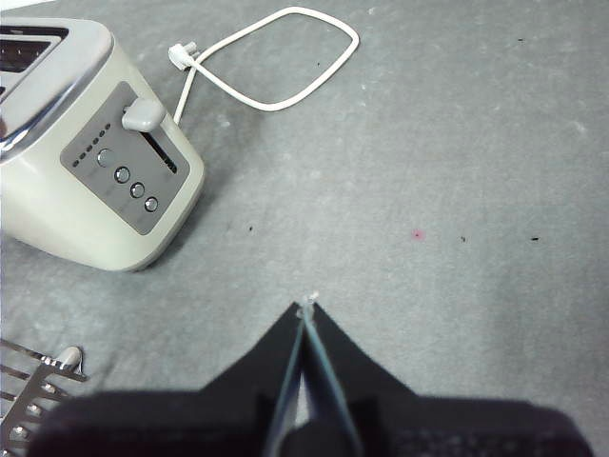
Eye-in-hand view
Input: If the toaster were pushed to the left in the image, would it end up nearer the photo's centre?
[A] no
[B] yes
Output: A
Input: Should a centred tool travel towards or away from the left side of the frame to grab the toaster?
[A] away from
[B] towards
Output: B
